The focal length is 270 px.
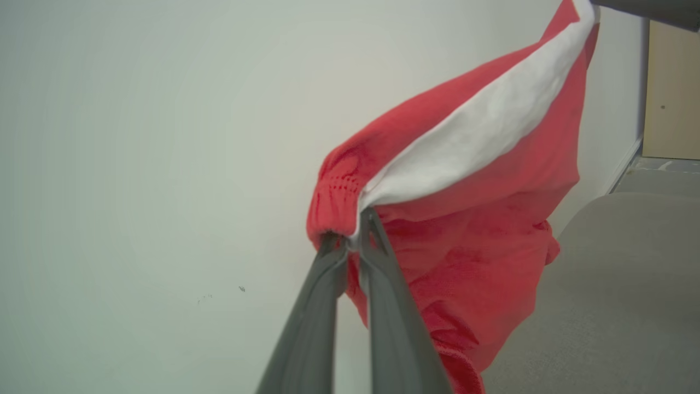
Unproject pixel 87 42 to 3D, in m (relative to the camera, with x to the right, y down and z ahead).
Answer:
(-0.215, -0.137, 0.204)

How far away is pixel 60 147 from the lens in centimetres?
20.3

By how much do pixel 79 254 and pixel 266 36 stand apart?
0.271 meters

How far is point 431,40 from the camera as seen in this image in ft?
1.300

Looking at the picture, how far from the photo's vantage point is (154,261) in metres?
0.246

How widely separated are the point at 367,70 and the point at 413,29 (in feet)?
0.353

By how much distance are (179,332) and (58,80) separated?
246 millimetres

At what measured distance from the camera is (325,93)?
1.041 ft

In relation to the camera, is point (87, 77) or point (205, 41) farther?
point (205, 41)

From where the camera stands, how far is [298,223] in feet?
1.045

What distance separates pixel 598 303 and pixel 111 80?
0.653 metres

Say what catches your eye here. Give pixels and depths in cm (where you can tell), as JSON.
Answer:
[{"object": "plain pale wall", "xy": [164, 136], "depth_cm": 24.0}, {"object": "red garment", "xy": [482, 230]}, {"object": "pale baseboard", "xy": [623, 164]}, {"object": "grey tabletop", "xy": [612, 306], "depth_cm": 36.9}, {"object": "tan panel", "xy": [673, 92]}]

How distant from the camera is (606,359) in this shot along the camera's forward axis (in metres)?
0.312

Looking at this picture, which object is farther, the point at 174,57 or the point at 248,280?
the point at 248,280

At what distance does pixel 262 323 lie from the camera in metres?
0.309

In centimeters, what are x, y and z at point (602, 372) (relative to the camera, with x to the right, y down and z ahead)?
(30.9, 19.9, 30.2)

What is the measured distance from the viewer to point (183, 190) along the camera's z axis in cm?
25.3

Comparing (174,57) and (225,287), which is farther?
(225,287)
